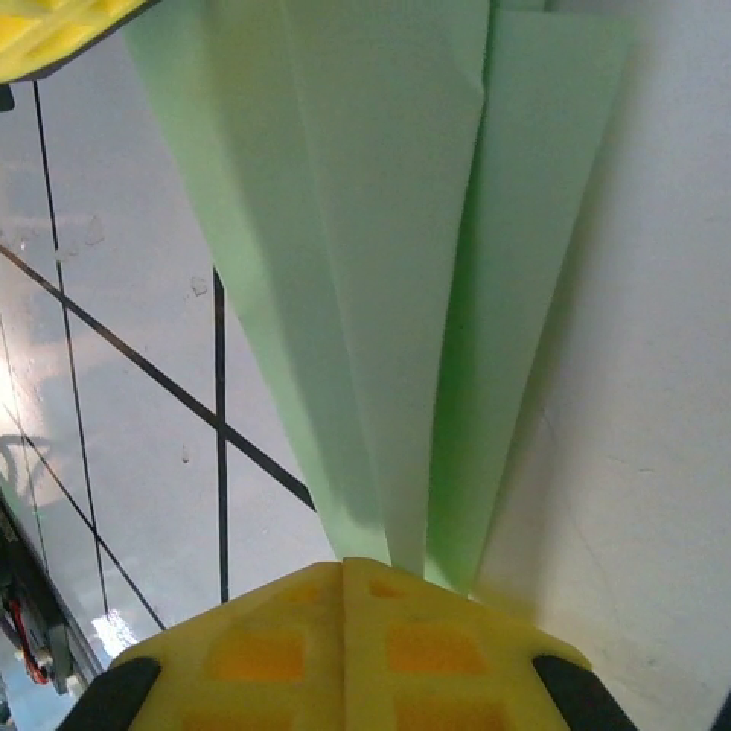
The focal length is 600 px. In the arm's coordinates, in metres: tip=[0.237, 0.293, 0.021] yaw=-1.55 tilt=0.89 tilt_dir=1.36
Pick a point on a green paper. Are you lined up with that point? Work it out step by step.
Green paper: at (320, 121)
Going straight down, the gripper lands at: (390, 567)
Error right in the image ≈ -0.004 m
Error up in the image ≈ 0.069 m
Image right, in the arm's axes = (cos(yaw), sin(yaw)) = (cos(-1.55), sin(-1.55)) = (0.021, -1.000)
Image up, in the arm's axes = (-sin(yaw), cos(yaw)) = (1.000, 0.021)
Move = error right × image right + error up × image up = -0.004 × (0.021, -1.000) + 0.069 × (1.000, 0.021) = (0.069, 0.005) m
Target = tip + move = (0.237, 0.293) + (0.069, 0.005) = (0.306, 0.298) m
Distance to move = √(0.069² + 0.005²) = 0.069 m
Lined up (within 0.02 m)? 0.069 ≥ 0.02, so no
